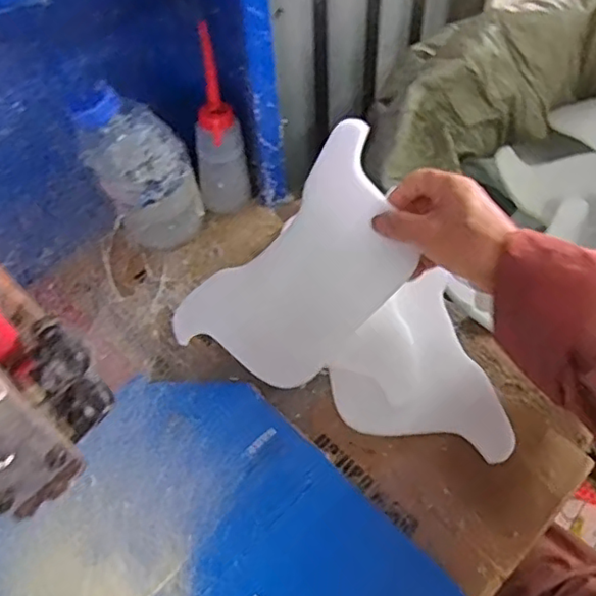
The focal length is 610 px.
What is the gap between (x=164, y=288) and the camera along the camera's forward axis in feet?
1.957

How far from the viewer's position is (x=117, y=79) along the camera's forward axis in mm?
547

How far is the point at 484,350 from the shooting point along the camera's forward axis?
1.813 ft

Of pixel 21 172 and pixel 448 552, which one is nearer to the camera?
pixel 448 552

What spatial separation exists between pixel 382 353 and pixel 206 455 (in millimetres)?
171

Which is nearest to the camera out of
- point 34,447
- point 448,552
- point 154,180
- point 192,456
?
point 34,447

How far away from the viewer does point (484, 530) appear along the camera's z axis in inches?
18.01

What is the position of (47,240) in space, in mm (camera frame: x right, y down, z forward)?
(-241, -55, 588)

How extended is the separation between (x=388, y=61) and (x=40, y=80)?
583 mm

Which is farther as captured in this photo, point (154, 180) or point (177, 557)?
point (154, 180)

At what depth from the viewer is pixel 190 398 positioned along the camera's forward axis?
522 millimetres

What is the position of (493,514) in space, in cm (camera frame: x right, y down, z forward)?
(14.8, 16.5, 46.4)

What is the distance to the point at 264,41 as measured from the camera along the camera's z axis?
50.8 centimetres

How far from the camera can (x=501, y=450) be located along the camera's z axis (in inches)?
19.20

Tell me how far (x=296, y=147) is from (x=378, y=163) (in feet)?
0.779

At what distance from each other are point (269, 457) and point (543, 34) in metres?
0.522

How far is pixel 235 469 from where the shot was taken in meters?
0.485

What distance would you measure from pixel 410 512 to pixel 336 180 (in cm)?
28.4

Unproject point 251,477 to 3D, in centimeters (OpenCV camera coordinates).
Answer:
(-3.7, 14.1, 48.1)

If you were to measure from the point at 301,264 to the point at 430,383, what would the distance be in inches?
6.10

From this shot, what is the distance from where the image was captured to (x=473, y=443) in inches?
19.40

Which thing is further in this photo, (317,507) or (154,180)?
(154,180)

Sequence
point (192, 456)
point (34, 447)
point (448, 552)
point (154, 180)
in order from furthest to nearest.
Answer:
point (154, 180), point (192, 456), point (448, 552), point (34, 447)
